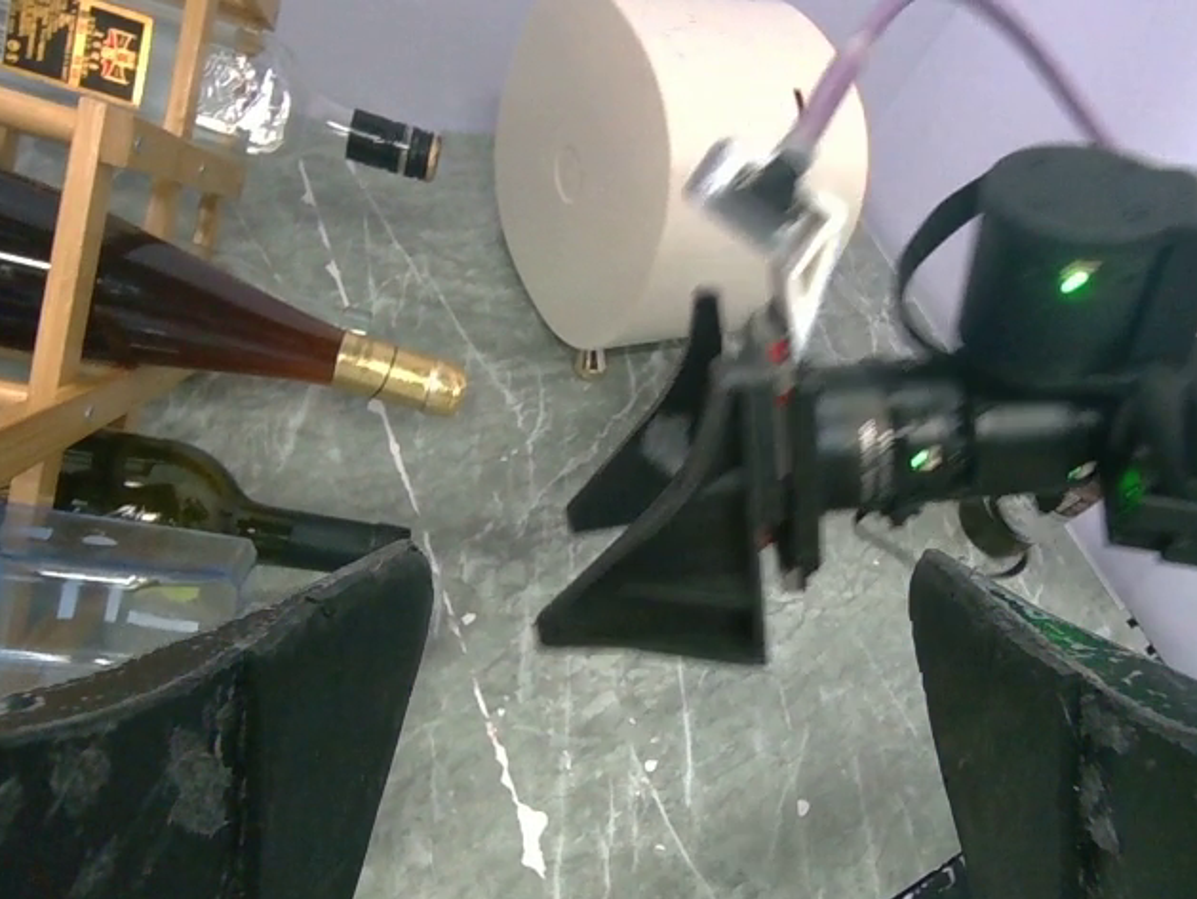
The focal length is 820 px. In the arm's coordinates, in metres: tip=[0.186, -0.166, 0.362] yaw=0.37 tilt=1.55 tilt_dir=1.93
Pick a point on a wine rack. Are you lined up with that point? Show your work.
Wine rack: at (0, 448)
Where the gripper would land if lowered vertically: (370, 895)
Error right in the image ≈ -0.158 m
Error up in the image ≈ 0.075 m
Image right, in the arm's axes = (cos(yaw), sin(yaw)) = (cos(0.37), sin(0.37)) = (0.932, 0.362)
Image up, in the arm's axes = (-sin(yaw), cos(yaw)) = (-0.362, 0.932)
Move = error right · image right + error up · image up = -0.158 · (0.932, 0.362) + 0.075 · (-0.362, 0.932) = (-0.174, 0.013) m
Target = tip + move = (0.186, -0.166) + (-0.174, 0.013) = (0.012, -0.153) m
Length of the move = √((-0.174)² + 0.013²) = 0.174 m
Lined up (within 0.02 m)? 0.174 ≥ 0.02, so no
